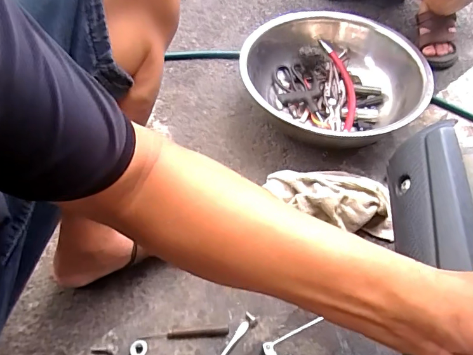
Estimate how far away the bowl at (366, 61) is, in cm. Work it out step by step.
Edges: (240, 78), (434, 78)
Actual size: about 41.5 cm
Size in pixels = 434 - 240 = 194 px
Focal length: about 410 px
Distance from the camera = focal length * actual size / size in pixels = 410 * 41.5 / 194 = 87.7 cm
